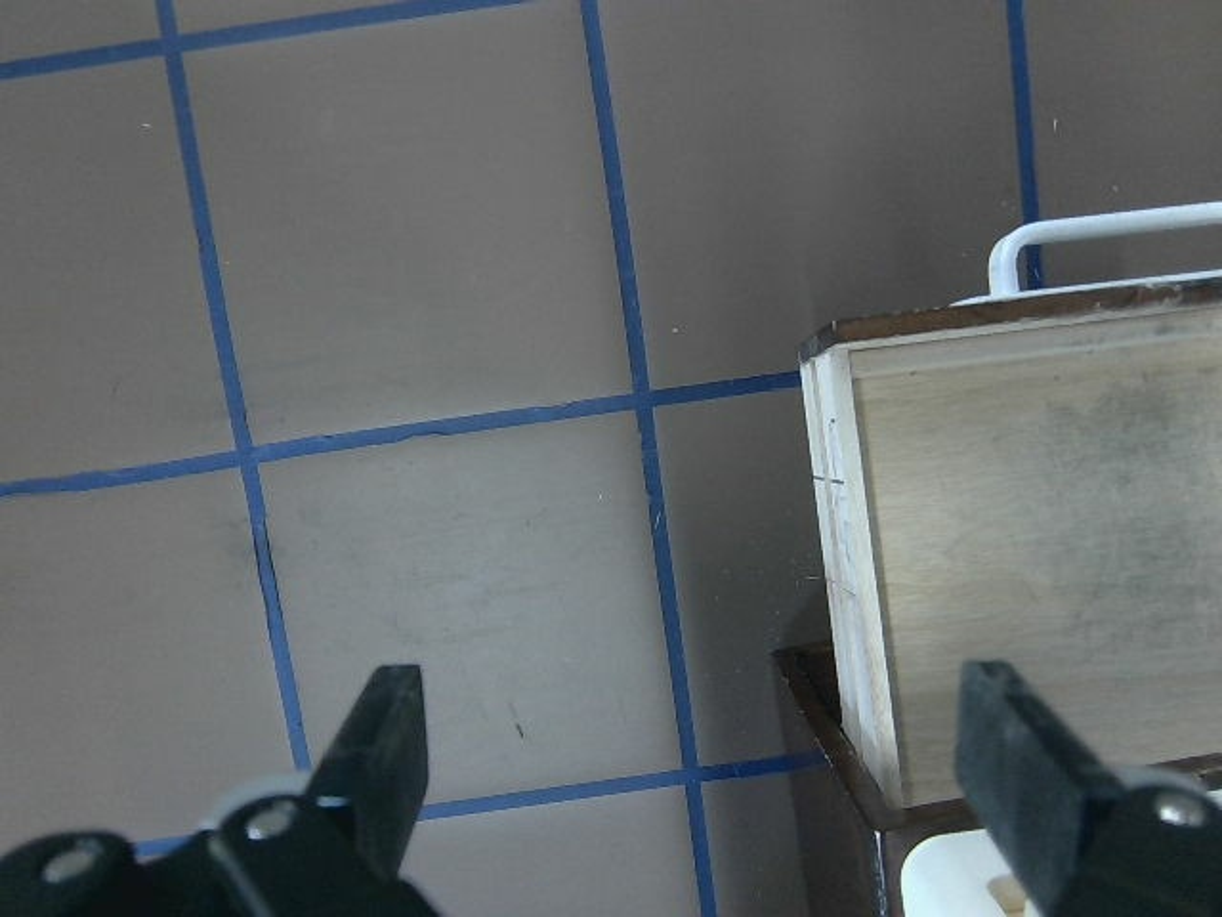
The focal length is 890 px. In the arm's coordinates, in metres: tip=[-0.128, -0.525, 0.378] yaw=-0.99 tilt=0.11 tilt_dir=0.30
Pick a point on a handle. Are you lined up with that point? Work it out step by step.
Handle: pixel (1194, 214)
Going straight down, the gripper lands at: (640, 457)
Offset right in the image: about 0.237 m
Offset up in the image: about 0.116 m
Image right, in the arm's axes = (cos(yaw), sin(yaw)) = (cos(-0.99), sin(-0.99)) = (0.549, -0.836)
Image up, in the arm's axes = (-sin(yaw), cos(yaw)) = (0.836, 0.549)
Move = offset right * image right + offset up * image up = 0.237 * (0.549, -0.836) + 0.116 * (0.836, 0.549) = (0.227, -0.134) m
New position = tip + move = (-0.128, -0.525) + (0.227, -0.134) = (0.099, -0.659) m
Distance to move = sqrt(0.227^2 + (-0.134)^2) = 0.264 m
Lined up (within 0.02 m)? 0.264 >= 0.02, so no
